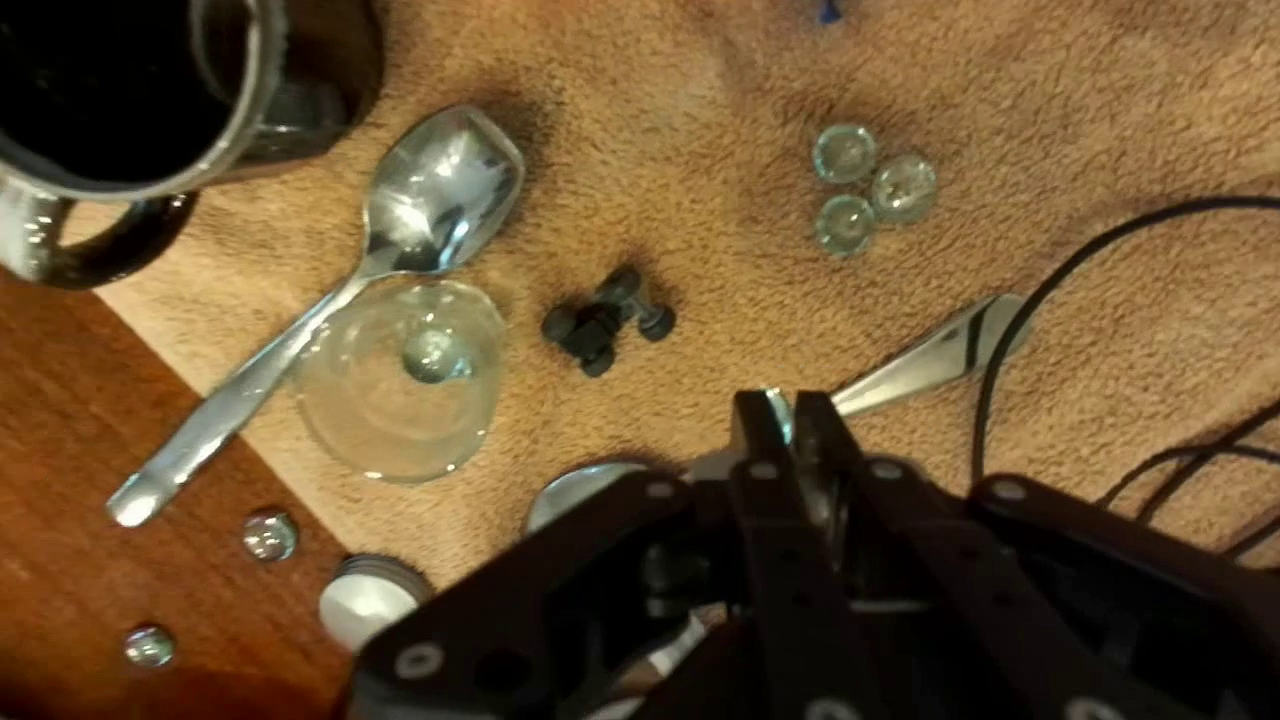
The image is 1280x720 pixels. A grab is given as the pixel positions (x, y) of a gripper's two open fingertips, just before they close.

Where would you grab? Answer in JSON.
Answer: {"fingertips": [[322, 275], [507, 455]]}

